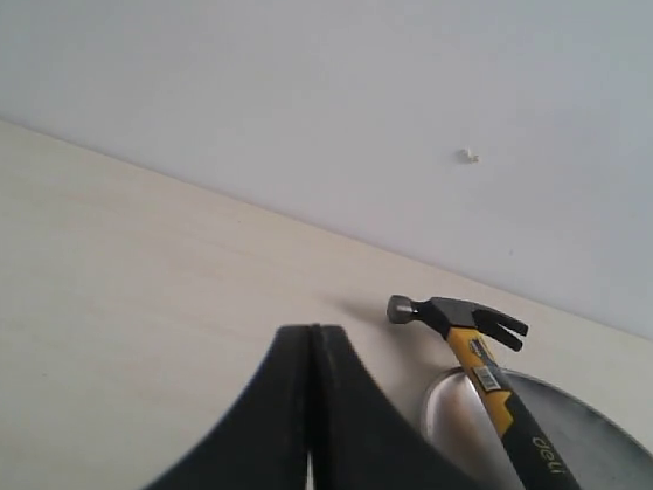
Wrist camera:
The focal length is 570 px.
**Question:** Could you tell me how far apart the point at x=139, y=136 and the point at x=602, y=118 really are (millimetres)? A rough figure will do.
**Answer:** 455

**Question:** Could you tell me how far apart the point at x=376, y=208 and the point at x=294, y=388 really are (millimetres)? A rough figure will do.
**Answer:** 528

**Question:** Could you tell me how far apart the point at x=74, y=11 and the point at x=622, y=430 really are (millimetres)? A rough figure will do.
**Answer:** 589

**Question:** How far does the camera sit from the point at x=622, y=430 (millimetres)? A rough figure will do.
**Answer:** 460

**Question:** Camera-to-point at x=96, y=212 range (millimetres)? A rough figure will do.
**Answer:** 493

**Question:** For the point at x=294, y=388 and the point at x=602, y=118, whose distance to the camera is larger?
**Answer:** point at x=602, y=118

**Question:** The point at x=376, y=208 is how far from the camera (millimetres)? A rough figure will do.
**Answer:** 611

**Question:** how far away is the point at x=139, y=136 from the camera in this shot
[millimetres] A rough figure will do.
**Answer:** 585

